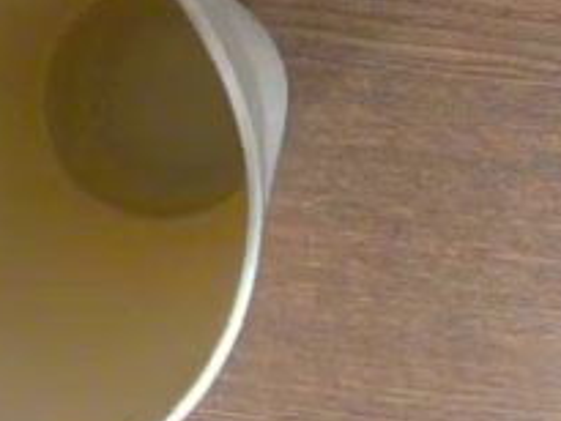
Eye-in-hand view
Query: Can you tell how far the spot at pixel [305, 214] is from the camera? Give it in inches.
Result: 11.4
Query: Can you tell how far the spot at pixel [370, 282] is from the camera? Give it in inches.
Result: 11.5
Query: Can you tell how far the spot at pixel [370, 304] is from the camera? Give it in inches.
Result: 11.5
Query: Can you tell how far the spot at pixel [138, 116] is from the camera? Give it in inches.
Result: 11.3
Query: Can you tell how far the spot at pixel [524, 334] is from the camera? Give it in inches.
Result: 11.4
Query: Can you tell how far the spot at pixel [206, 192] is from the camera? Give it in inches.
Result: 11.4
